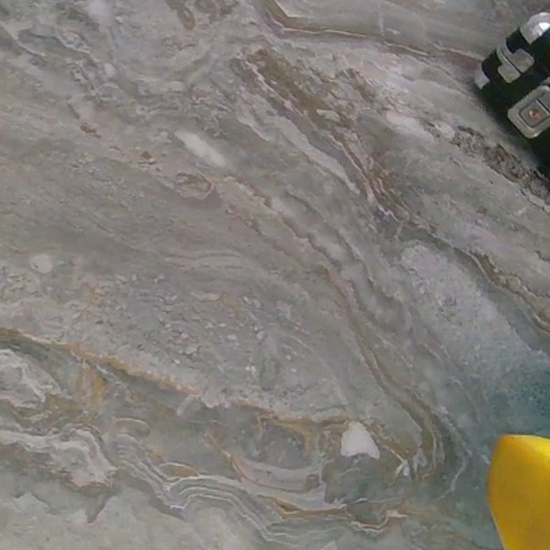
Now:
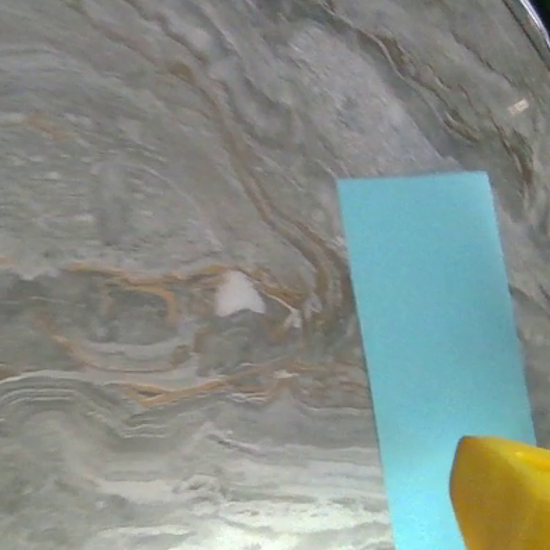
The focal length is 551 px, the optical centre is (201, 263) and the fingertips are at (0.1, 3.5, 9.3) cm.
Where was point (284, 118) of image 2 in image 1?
[397, 309]
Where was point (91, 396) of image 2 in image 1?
[245, 502]
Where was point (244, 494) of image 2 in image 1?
out of view
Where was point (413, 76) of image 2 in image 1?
[504, 284]
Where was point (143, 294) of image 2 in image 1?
[287, 429]
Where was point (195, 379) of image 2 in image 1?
[322, 504]
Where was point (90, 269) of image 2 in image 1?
[251, 405]
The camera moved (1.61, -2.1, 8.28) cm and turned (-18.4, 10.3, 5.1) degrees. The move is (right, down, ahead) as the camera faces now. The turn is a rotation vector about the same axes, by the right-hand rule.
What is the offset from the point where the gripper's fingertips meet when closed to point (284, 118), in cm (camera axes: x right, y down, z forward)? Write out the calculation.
In image 1: (397, 309)
Lens distortion: small
Corrected for the turn = (397, 309) rotated by (18.4, -10.3, -5.1) degrees = (290, 118)
Parallax in x = 290 - 284 = 6 px, too small to triangulate
Depth by eye ≈ 23.7 cm
Right of the camera = (x - centre x) × depth / focal length = (284 - 201) × 23.7 / 551 = 3.6 cm
Down from the camera = (y - centre y) × depth / focal length = (118 - 263) × 23.7 / 551 = -6.2 cm
From the fingertips = (right, down, depth) - fingertips = (3.6, -6.2, 23.7) - (0.1, 3.5, 9.3) = (3.5, -9.7, 14.4) cm
Would closing now pinch that exact spot? no
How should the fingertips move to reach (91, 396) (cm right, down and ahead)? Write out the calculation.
In image 1: (245, 502)
Lens distortion: small
Corrected for the turn = (245, 502) rotated by (18.4, -10.3, -5.1) degrees = (157, 311)
Parallax in y = 311 - 396 = -85 px
Pixels from centre = 311 - 263 = 48 px
Depth = (focal length × move down - pixels from centre × move ahead) / parallax = (551 × (-2.1) - 48 × 8.28) / (-85) = (-1157.1 - 397.44) / (-85) = -1554.54 / (-85) = 18.3 cm
Right of the camera = (x - centre x) × depth / focal length = (91 - 201) × 18.3 / 551 = -3.7 cm
Down from the camera = (y - centre y) × depth / focal length = (396 - 263) × 18.3 / 551 = 4.4 cm
From the fingertips = (right, down, depth) - fingertips = (-3.7, 4.4, 18.3) - (0.1, 3.5, 9.3) = (-3.8, 0.9, 9.0) cm
Would closing now pinch that exact spot? no
